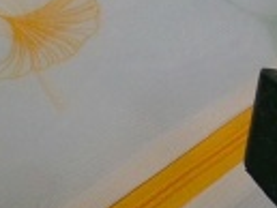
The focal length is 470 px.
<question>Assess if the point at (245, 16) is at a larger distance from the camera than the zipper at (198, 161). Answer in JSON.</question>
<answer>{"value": true}</answer>
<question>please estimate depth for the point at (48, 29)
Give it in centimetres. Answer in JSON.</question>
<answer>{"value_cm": 16.9}</answer>
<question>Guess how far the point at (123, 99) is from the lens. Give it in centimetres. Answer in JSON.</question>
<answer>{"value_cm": 15.8}</answer>
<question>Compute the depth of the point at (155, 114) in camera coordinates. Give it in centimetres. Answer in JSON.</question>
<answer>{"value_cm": 15.7}</answer>
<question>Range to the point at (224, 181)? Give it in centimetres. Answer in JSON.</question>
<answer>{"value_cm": 14.9}</answer>
